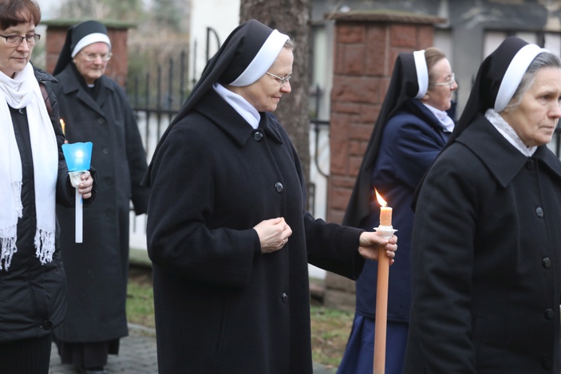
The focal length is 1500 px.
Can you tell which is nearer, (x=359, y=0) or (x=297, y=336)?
(x=297, y=336)

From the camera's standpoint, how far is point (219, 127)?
535 cm

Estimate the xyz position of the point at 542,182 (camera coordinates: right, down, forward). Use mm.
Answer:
(897, -16, 5153)

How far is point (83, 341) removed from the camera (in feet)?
31.3

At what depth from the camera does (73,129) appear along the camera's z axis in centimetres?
956

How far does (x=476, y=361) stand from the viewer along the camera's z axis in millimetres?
4924

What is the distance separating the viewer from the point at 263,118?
5.60 m

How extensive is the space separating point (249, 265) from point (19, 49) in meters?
1.35

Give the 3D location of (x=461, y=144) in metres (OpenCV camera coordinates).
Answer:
(0.61, -0.14, 5.09)

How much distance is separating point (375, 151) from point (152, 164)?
2.72m

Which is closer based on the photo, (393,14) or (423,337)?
(423,337)

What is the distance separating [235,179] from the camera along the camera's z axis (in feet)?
17.3

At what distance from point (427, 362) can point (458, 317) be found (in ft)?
0.61

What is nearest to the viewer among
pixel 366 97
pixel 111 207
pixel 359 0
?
pixel 111 207

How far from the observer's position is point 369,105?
11442 mm

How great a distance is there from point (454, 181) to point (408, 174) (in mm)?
2794

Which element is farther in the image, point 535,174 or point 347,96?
point 347,96

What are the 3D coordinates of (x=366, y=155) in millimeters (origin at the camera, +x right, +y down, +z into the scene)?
(459, -170, 8002)

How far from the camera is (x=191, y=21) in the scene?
41278 millimetres

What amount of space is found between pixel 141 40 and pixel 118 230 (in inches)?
1185

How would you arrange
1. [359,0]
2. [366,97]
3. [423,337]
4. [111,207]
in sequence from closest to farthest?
[423,337] < [111,207] < [366,97] < [359,0]

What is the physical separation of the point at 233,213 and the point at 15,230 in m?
0.98

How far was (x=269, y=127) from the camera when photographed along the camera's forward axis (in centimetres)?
558
